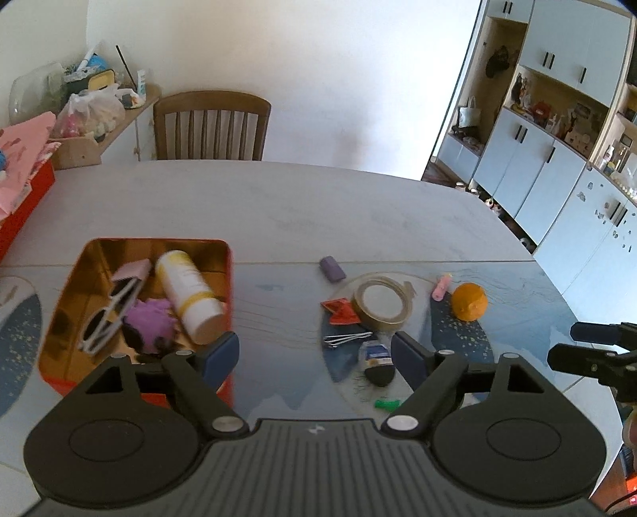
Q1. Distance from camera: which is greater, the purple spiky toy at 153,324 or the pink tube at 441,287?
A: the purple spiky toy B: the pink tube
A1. B

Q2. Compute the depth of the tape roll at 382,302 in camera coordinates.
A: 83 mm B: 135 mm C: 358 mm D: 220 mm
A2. C

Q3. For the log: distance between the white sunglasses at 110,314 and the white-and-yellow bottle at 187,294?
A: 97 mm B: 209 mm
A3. A

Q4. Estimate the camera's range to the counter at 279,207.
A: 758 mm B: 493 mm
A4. B

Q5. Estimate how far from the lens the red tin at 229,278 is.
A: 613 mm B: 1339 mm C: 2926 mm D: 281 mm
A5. D

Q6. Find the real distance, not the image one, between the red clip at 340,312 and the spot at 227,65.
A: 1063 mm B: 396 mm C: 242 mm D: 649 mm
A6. A

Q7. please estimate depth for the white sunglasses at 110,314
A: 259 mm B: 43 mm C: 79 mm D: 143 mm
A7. A

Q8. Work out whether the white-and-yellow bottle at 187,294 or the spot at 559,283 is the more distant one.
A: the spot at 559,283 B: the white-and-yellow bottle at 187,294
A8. A

